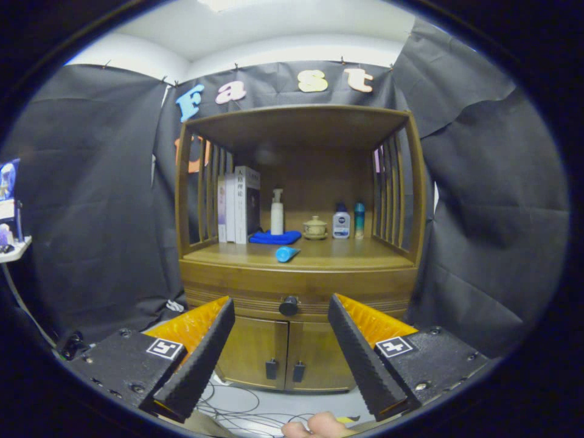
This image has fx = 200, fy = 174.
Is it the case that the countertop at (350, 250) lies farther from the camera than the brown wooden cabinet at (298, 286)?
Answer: yes
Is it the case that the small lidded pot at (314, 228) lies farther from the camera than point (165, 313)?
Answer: no
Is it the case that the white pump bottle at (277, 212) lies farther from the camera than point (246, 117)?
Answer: yes
